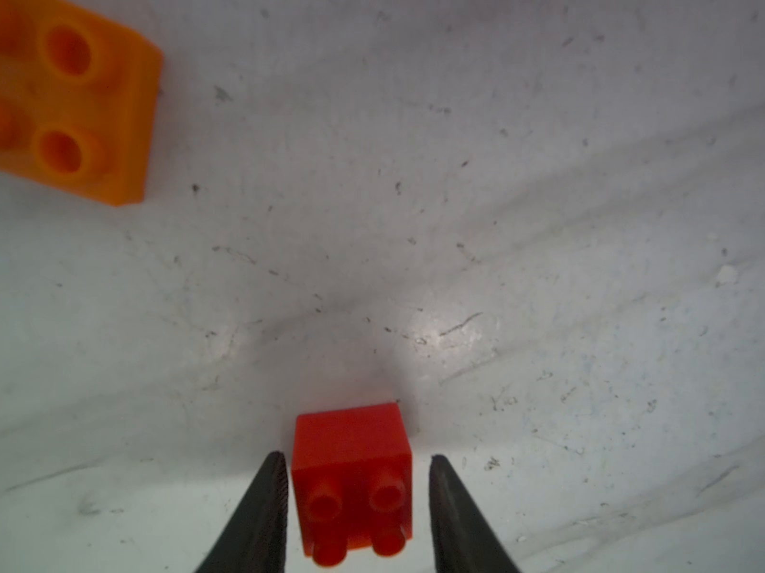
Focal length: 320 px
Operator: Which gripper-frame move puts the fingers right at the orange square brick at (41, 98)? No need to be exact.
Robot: 58 millimeters left, then 90 millimeters up, then 4 millimeters forward
